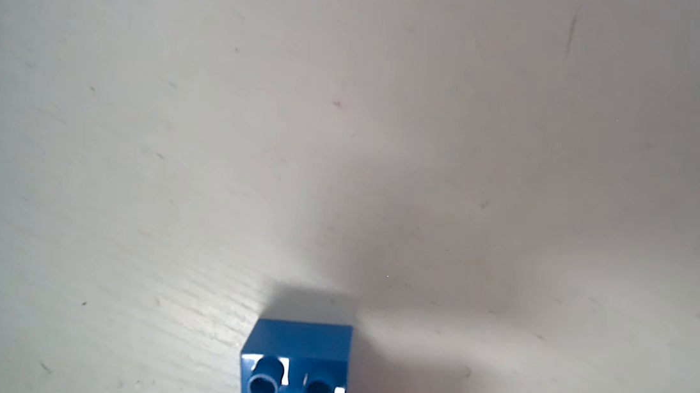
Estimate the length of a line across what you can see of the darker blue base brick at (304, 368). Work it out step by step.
True size ≈ 3.1 cm
Endpoints: (240, 363), (349, 372)
Apparent size = sqrt((349 - 240)^2 + (372 - 363)^2) = 109 px
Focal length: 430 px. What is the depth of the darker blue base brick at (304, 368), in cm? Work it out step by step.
Depth = focal length * true size / apparent size = 430 * 3.1 / 109 = 12.2 cm
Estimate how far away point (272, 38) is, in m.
0.11
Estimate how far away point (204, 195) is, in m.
0.13
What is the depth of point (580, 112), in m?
0.12
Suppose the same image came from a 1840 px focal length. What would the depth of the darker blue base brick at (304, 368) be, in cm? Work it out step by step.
Depth = focal length * true size / apparent size = 1840 * 3.1 / 109 = 52.3 cm
